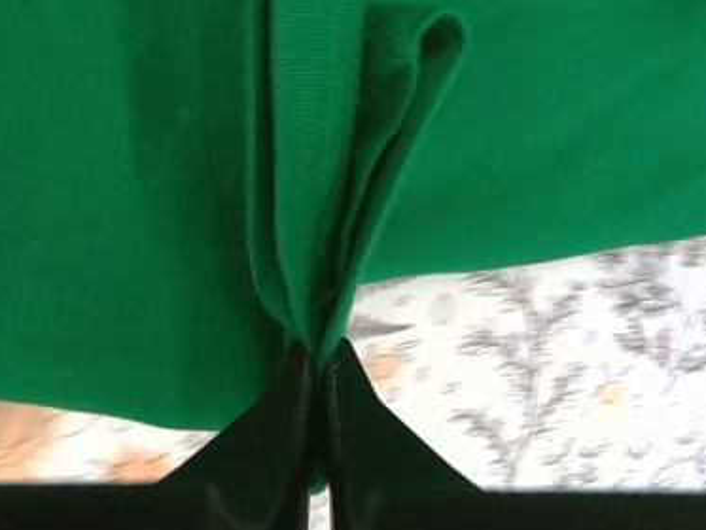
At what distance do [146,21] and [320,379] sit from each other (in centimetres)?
10.2

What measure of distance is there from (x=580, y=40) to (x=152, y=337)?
14.6 cm

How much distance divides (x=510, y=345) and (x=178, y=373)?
4.52 inches

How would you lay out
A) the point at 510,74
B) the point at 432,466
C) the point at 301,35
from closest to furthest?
the point at 432,466
the point at 301,35
the point at 510,74

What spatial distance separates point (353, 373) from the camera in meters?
0.118

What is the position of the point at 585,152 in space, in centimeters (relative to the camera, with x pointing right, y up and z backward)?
(7.0, 3.4, -22.6)

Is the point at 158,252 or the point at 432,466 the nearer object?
the point at 432,466

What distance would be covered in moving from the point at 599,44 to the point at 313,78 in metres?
0.109

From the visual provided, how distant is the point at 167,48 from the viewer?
0.564ft

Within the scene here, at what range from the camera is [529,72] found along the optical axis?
8.32 inches

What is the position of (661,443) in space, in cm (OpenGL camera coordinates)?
(12.1, -7.0, -29.7)

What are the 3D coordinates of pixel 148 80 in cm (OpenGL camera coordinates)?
(-4.9, 4.4, -17.5)

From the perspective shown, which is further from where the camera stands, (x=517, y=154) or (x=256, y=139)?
(x=517, y=154)

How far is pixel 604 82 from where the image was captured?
0.720 feet

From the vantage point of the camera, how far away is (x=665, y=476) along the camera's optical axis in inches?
11.99

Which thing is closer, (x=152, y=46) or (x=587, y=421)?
(x=152, y=46)

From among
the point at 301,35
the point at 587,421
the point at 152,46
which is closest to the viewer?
the point at 301,35

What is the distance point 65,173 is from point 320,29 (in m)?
0.076

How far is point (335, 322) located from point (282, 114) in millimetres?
42

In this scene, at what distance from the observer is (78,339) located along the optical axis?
19.3 cm

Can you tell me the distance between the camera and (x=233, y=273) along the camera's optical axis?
190 millimetres

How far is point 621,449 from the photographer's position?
29.1cm

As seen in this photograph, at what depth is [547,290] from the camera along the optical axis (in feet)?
0.826
